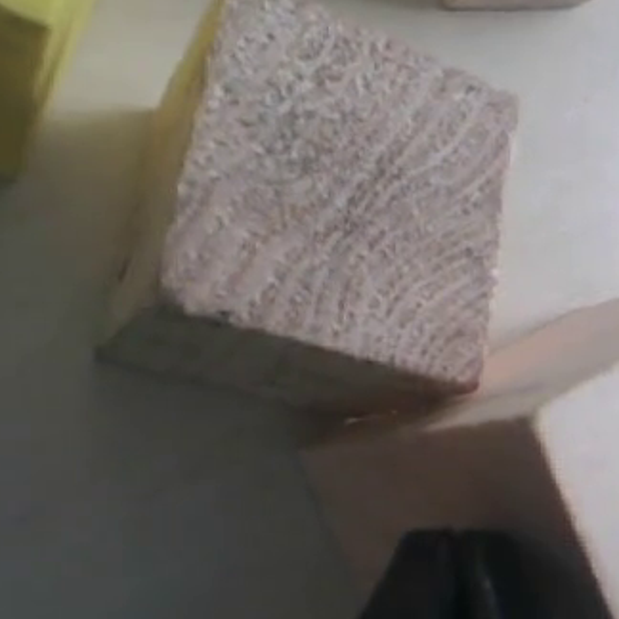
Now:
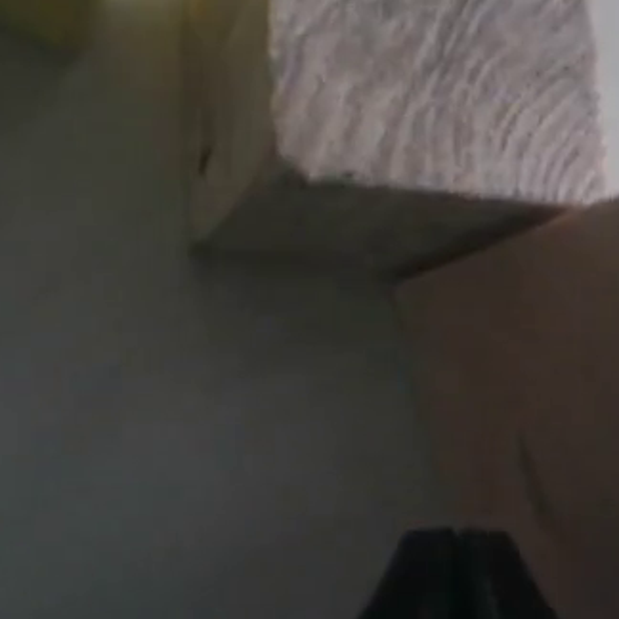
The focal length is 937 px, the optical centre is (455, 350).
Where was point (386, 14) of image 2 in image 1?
[302, 173]
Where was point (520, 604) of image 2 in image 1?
on the gripper
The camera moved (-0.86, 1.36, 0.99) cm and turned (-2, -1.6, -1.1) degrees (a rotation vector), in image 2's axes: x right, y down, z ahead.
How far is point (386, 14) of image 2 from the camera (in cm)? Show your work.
Match in image 1: (302, 173)
Lens distortion: small
Without the rotation = (302, 173) rotated by (2, 1.6, 1.1) degrees = (331, 137)
Disparity in y = 137 - 14 = 123 px
Pixels from centre = 137 - 350 = -213 px
Depth = (focal length * move down - pixels from centre * move ahead) / disparity = (937 * 1.36 - (-213) * 0.99) / 123 = (1274.32 - (-210.87)) / 123 = 1485.19 / 123 = 12.1 cm
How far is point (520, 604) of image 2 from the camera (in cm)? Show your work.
Match in image 1: it moves with the camera, so can't triangulate
Depth ~ 9.6 cm
